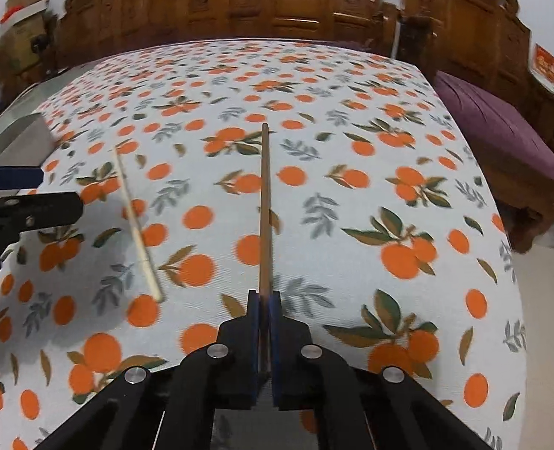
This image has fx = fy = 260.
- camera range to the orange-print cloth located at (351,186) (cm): 19.1
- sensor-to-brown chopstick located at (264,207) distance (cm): 17.4
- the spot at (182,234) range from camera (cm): 16.2
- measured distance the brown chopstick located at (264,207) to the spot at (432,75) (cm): 66.0
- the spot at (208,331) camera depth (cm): 12.4
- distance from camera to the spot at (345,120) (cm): 25.5
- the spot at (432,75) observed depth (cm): 51.7
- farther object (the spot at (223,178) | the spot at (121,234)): spot at (223,178)
